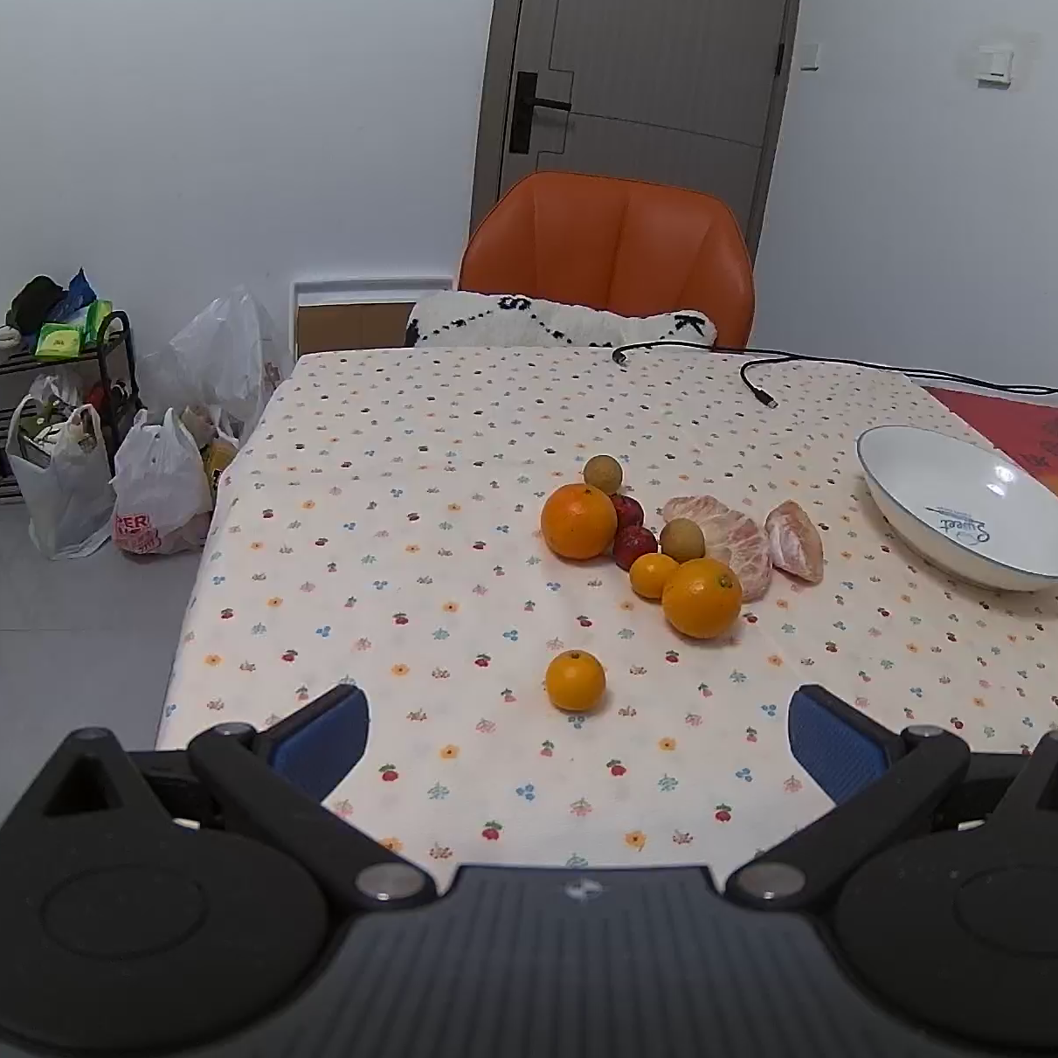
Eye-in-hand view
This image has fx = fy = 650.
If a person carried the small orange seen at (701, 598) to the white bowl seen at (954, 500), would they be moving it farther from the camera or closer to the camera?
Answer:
Farther.
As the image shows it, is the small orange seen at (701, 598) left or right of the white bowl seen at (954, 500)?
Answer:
Left.
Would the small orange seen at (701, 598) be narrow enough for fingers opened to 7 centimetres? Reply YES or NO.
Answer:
YES.
